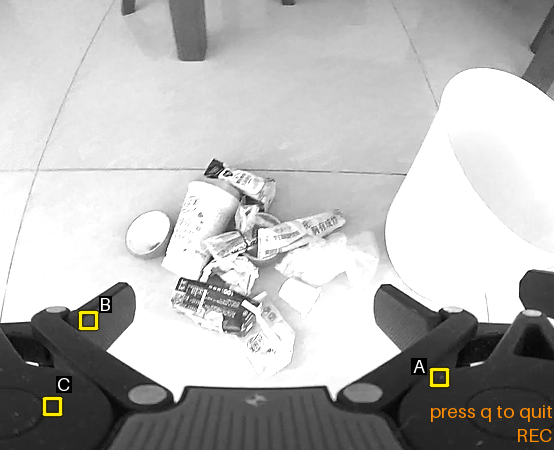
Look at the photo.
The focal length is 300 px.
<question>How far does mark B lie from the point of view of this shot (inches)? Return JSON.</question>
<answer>{"value_in": 3.4}</answer>
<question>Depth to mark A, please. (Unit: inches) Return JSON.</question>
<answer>{"value_in": 2.3}</answer>
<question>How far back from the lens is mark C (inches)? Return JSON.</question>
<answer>{"value_in": 1.7}</answer>
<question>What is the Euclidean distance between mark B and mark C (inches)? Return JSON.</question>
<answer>{"value_in": 1.9}</answer>
